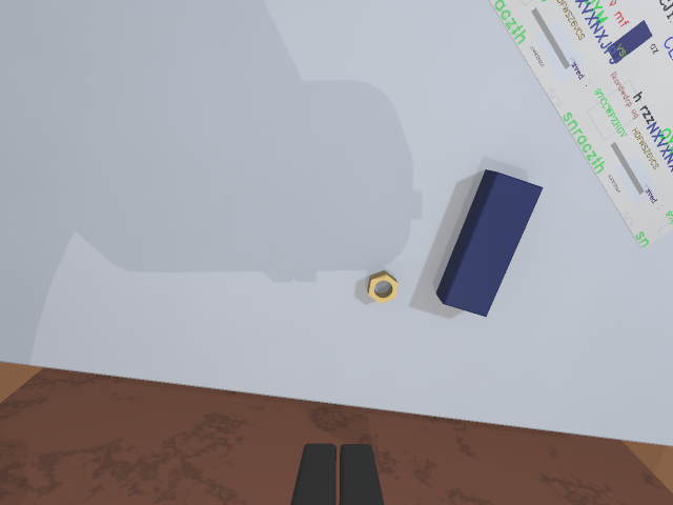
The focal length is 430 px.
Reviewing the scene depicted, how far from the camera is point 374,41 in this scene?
0.180 meters

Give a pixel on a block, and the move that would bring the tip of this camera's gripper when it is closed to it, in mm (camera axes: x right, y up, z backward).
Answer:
[487,242], offset (65, 66, -65)

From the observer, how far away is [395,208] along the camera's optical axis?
0.198 metres

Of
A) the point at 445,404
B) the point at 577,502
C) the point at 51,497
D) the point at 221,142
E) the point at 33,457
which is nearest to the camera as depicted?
the point at 221,142

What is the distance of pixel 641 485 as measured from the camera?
1.789 feet

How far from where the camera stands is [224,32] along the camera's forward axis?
177 mm

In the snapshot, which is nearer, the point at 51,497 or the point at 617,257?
the point at 617,257

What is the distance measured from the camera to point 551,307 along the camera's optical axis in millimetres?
213

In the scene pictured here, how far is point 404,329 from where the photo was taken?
214 mm

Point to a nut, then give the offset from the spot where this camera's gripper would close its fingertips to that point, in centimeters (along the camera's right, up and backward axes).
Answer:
[386, 295], offset (2.3, 4.2, -8.2)

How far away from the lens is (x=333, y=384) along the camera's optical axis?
221 millimetres

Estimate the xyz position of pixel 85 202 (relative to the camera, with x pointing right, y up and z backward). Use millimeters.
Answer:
(-112, 22, -194)

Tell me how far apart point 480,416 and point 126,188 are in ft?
0.679

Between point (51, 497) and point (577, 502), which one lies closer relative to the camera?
point (51, 497)

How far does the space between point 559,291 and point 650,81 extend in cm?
9.9

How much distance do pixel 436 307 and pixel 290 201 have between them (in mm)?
87

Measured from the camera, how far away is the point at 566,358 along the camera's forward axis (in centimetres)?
22.0

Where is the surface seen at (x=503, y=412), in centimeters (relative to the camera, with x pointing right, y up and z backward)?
(8.8, -8.4, -22.8)

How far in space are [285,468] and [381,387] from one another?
1.040 ft
